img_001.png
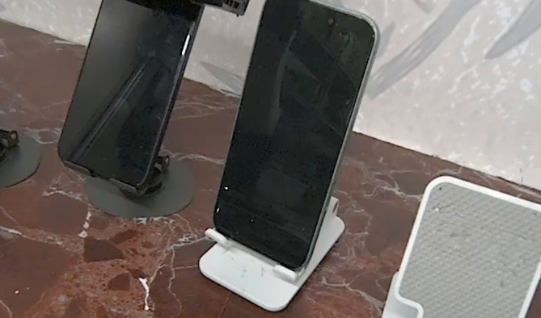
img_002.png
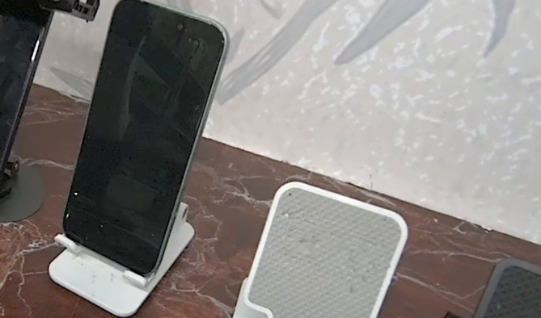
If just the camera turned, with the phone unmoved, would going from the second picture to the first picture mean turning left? yes
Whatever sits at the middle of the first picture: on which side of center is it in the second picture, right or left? left
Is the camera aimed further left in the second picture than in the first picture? no
